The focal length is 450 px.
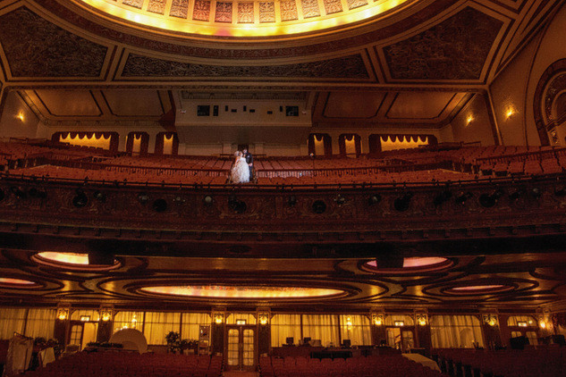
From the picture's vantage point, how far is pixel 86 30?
14.0m

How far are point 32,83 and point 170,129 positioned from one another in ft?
19.4

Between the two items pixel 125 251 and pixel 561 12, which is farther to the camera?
pixel 561 12

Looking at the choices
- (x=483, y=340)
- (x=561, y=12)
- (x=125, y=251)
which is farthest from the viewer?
(x=483, y=340)

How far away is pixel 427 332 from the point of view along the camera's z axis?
1818cm

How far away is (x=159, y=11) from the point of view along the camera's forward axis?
1501cm

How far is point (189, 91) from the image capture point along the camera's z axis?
1777cm

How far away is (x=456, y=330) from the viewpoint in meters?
18.6

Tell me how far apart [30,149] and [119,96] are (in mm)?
5287

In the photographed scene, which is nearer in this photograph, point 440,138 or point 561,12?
point 561,12

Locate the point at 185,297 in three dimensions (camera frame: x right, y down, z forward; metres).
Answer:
(-3.43, 3.74, 15.39)

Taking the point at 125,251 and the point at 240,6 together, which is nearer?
the point at 125,251

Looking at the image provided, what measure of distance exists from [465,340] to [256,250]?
12931 mm

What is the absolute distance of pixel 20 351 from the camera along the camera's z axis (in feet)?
39.0

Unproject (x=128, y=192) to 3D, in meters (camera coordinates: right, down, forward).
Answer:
(-3.07, 0.07, 8.50)

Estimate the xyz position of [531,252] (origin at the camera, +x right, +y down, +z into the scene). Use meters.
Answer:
(4.45, 1.13, 8.82)

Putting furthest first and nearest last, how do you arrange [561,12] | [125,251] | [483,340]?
[483,340], [561,12], [125,251]

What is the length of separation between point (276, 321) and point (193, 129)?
8.24 metres

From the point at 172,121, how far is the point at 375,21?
9.36 meters

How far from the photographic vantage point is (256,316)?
56.7 feet

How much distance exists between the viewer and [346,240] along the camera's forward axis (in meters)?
8.78

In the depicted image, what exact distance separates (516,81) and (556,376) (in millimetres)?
10218

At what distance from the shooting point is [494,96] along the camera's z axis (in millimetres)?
17355
